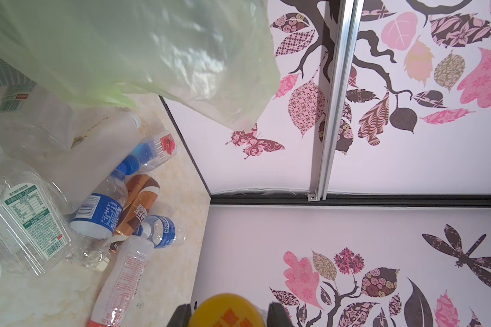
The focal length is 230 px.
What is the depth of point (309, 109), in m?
0.590
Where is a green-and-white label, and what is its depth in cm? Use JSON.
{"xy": [25, 203], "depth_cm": 22.0}
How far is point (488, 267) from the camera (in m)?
0.642
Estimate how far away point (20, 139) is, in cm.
23.2
